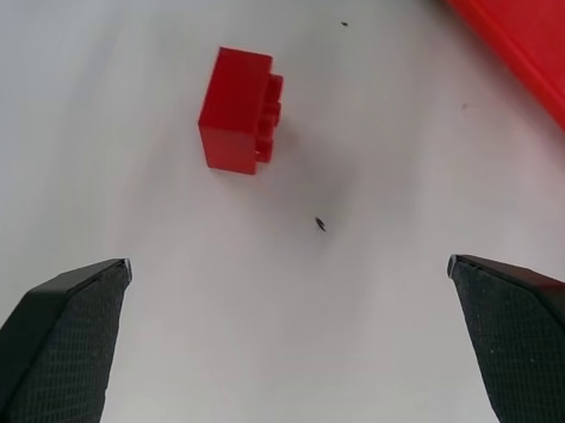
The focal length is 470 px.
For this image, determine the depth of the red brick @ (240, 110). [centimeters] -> 15.5 cm
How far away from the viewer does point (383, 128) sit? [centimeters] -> 19.4 cm
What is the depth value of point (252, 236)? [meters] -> 0.178 m
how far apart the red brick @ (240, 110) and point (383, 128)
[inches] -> 2.6 in
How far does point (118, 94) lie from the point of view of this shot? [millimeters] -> 198 mm
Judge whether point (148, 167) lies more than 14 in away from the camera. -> no
